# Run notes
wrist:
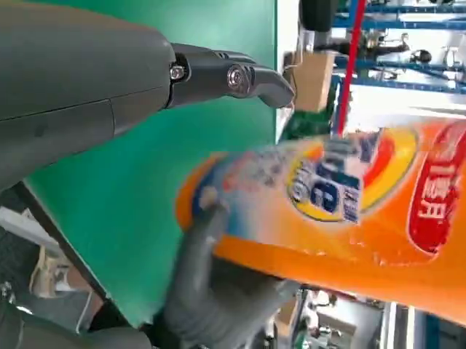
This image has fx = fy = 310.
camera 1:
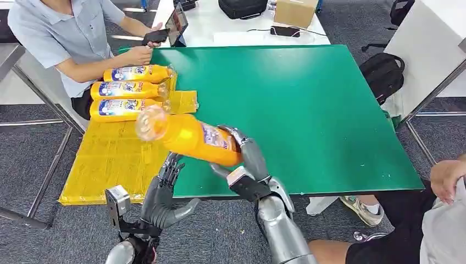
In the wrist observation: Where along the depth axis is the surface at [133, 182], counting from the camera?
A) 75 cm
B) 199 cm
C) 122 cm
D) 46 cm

D)

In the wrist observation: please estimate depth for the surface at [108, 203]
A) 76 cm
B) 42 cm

B)

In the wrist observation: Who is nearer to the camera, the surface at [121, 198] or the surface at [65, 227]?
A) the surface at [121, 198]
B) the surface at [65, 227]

B)

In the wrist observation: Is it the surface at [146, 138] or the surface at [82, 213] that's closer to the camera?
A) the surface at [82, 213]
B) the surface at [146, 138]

A)

